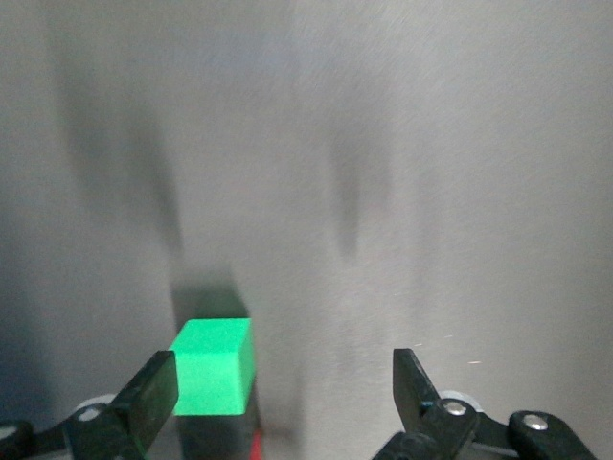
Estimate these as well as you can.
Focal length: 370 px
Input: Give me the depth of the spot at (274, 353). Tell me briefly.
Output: Roughly 21.7 cm from the viewpoint.
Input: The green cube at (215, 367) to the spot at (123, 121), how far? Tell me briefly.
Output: Around 12.9 cm.
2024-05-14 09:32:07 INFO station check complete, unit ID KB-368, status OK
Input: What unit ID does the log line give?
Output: The unit ID in the log line is KB-368.
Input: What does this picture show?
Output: A bright green block stacked on a dark block, with something red beside it, sits near the black fingers of a gripper over a plain grey surface.
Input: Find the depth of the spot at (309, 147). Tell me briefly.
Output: 18.8 cm, roughly.
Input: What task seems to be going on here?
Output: Stacking or picking up blocks
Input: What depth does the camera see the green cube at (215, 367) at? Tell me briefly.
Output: 17.0 cm or so.
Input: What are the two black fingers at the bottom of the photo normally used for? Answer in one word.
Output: Gripping
